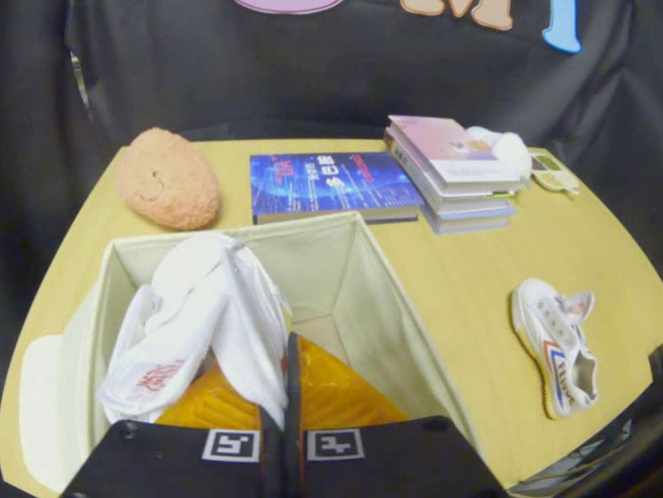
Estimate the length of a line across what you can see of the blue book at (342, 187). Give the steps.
Real size ≈ 25.4 cm
Opposite edges: (251, 188), (414, 187)
Size in the image = √((414 - 251)² + (188 - 187)²) = 163 px
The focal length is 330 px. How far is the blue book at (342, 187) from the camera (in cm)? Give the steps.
Depth = focal length × real size / size in the image = 330 × 25.4 / 163 = 51.4 cm
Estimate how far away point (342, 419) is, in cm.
7.9
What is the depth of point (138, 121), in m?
0.719
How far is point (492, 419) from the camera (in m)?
0.225
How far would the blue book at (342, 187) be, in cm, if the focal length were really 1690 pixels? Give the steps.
Depth = focal length × real size / size in the image = 1690 × 25.4 / 163 = 263.3 cm
